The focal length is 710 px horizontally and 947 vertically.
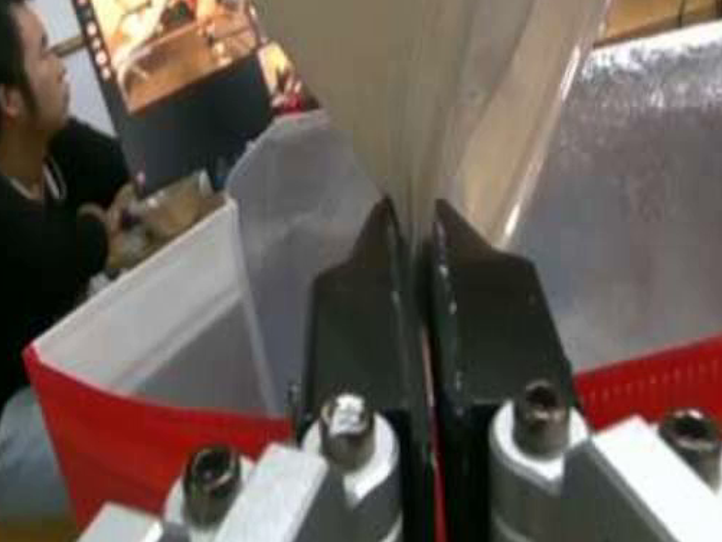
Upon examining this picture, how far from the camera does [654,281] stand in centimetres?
32.7

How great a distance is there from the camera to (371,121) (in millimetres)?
147

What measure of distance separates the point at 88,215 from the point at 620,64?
1.393m

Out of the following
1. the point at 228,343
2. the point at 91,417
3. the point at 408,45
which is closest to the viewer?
the point at 408,45

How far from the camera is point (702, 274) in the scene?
1.053 ft

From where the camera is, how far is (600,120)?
0.321 m

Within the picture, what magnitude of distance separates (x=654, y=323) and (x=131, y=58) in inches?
44.91

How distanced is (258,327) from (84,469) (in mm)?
111

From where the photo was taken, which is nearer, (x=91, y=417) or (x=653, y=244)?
(x=91, y=417)

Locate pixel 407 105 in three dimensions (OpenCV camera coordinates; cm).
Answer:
(0.9, -2.4, 13.6)

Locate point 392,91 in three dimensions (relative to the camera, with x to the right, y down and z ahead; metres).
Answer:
(0.006, -0.027, 0.140)

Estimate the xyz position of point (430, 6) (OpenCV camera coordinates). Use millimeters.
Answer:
(13, -37, 129)

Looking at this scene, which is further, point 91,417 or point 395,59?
point 91,417

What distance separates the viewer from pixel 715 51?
30.3 cm

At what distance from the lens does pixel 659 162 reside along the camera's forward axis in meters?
0.318

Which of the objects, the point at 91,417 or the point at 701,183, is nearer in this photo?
the point at 91,417

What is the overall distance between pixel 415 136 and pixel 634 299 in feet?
0.755

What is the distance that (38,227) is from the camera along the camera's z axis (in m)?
1.417

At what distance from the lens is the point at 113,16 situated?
125.1cm

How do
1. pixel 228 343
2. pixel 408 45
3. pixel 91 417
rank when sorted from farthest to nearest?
1. pixel 228 343
2. pixel 91 417
3. pixel 408 45

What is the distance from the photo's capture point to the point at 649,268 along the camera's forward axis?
0.327 meters

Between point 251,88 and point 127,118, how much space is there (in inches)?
9.59

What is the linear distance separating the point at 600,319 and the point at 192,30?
1135 millimetres
